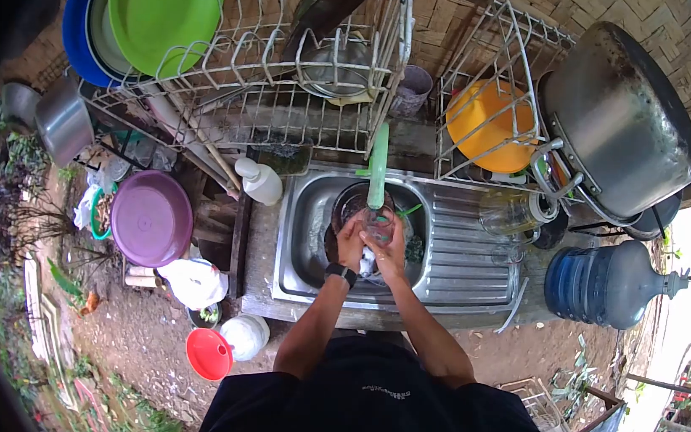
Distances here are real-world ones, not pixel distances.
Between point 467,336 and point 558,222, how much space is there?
3.708ft

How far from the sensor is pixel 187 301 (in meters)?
1.110

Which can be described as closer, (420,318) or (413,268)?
(420,318)

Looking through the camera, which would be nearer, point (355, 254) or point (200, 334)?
point (355, 254)

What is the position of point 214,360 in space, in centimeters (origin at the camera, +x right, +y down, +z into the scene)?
(-66.6, 70.9, 101.4)

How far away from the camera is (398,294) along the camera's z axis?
0.490 m

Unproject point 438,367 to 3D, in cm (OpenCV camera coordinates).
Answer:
(15.8, 27.1, 38.0)

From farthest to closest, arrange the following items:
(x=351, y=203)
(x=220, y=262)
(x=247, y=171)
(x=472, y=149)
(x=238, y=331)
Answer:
(x=220, y=262) → (x=238, y=331) → (x=351, y=203) → (x=247, y=171) → (x=472, y=149)

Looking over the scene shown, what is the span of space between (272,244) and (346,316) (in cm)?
28.8

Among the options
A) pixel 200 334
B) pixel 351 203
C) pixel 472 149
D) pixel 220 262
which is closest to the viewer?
pixel 472 149

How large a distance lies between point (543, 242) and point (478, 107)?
0.582 metres

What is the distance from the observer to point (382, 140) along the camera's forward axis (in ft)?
1.378

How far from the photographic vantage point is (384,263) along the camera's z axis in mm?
517

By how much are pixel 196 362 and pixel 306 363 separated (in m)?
0.960

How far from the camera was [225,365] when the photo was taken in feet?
3.421

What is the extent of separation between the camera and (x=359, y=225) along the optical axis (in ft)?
1.873

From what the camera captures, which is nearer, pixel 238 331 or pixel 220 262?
pixel 238 331

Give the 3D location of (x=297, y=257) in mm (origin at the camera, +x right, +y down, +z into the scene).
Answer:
(-145, 123, 758)

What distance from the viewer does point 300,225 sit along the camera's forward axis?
2.547ft

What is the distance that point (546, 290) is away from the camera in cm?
65.7

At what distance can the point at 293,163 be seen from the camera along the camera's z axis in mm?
717

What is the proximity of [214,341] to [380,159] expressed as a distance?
3.787ft

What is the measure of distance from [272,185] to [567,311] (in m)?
0.968
